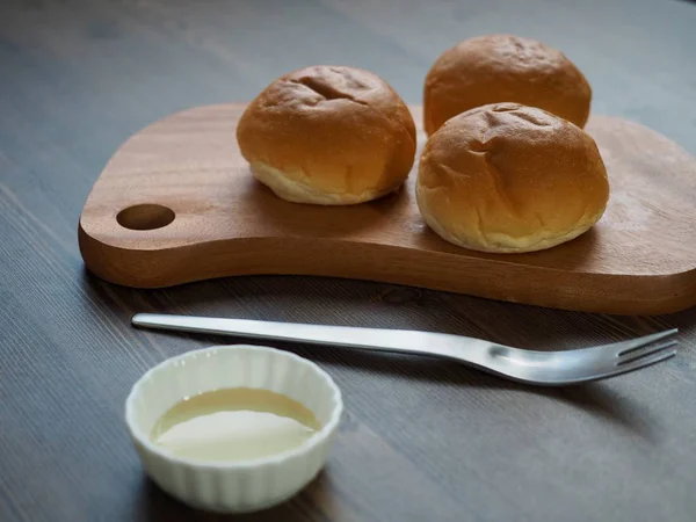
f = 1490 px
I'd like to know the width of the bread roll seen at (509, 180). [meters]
0.070 m
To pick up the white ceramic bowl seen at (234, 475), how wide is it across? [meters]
0.065 m
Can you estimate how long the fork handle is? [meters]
0.127 m
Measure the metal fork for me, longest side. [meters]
0.190 m
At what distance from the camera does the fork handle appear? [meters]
0.529 m
